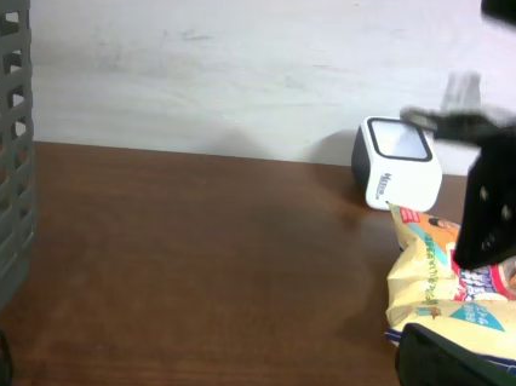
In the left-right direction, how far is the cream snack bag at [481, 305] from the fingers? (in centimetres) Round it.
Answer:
About 20 cm to the right, I think.
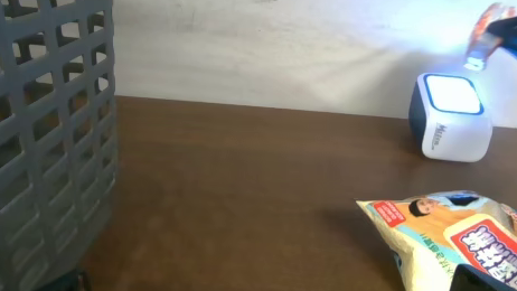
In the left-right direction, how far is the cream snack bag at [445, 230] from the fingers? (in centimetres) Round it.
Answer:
About 15 cm to the right, I think.
